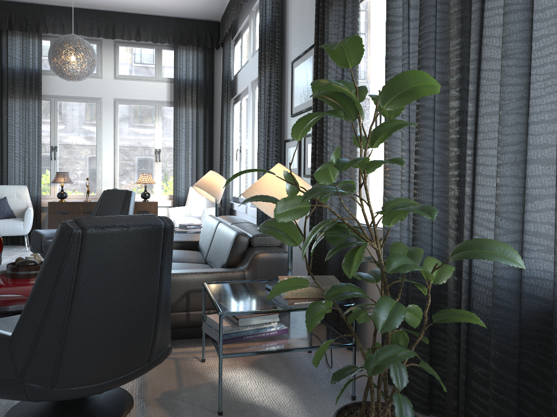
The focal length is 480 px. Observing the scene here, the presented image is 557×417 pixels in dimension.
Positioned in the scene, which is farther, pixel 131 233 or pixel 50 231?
pixel 50 231

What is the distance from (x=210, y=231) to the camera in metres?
3.75

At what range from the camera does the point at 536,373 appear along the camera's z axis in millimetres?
1440

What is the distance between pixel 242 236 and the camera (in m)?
2.86

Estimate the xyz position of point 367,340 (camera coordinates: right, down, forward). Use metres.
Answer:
(0.49, 0.84, 2.66)

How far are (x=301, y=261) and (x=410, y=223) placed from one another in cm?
185

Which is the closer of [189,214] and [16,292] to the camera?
[16,292]

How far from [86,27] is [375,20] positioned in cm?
523

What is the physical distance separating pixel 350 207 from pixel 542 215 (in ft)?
4.14

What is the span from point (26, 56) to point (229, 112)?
9.38 ft

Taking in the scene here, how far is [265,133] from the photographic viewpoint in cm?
445

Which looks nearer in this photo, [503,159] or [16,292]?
[503,159]

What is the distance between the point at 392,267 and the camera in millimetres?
1273

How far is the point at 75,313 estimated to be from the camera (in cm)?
150

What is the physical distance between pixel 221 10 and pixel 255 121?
2.16m

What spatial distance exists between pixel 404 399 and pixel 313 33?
2835 mm

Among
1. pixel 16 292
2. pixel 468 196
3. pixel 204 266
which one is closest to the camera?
pixel 468 196

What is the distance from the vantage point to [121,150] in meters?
7.03

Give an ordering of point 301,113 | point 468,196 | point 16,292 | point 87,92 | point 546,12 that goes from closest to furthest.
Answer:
point 546,12, point 468,196, point 16,292, point 301,113, point 87,92

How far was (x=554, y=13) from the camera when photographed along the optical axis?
1397mm

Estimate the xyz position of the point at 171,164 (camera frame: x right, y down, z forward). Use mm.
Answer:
(-1610, -367, 7224)

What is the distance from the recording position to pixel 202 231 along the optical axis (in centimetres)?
412

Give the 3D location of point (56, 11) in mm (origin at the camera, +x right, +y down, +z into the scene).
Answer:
(-3029, -2430, 6586)
